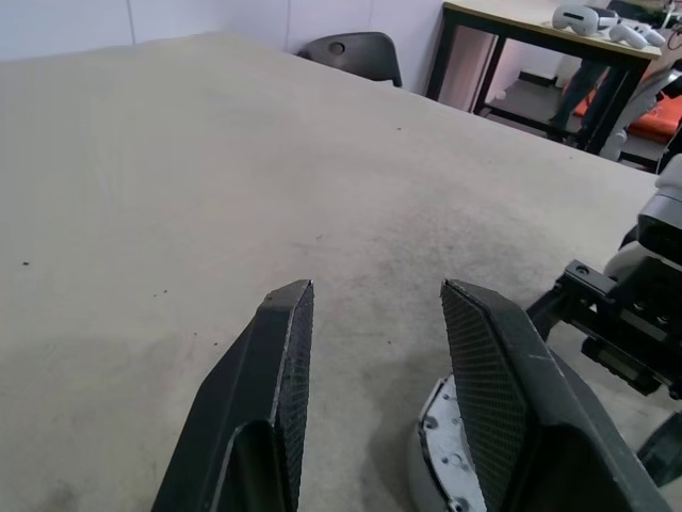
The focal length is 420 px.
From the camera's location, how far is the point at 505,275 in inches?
12.54

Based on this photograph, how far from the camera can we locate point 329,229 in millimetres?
327

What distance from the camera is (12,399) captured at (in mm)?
187

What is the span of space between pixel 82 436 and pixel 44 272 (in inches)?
4.62

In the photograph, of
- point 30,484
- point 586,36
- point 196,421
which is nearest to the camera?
point 196,421

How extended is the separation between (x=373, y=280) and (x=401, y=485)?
0.137 meters

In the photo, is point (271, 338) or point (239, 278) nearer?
point (271, 338)

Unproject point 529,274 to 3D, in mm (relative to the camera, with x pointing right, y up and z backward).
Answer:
(144, -9, -325)

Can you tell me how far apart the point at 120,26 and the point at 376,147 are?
420mm

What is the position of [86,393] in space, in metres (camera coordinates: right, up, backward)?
(-0.121, -0.061, -0.195)

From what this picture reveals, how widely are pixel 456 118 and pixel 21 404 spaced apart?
22.69 inches

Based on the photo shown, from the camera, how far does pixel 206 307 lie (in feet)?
0.808

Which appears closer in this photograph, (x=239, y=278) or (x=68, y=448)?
(x=68, y=448)

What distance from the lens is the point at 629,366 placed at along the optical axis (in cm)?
19.5

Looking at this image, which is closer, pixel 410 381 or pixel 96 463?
pixel 96 463

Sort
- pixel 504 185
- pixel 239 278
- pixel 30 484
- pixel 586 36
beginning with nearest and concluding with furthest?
pixel 30 484 < pixel 239 278 < pixel 504 185 < pixel 586 36

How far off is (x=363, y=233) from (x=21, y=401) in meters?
0.234

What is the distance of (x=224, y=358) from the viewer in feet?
0.237

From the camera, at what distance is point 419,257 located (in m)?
0.319

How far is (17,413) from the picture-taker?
183 millimetres

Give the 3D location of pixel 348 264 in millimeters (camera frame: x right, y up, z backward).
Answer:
(4, -1, -299)

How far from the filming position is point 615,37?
1356 millimetres

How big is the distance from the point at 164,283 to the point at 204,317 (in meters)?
0.038
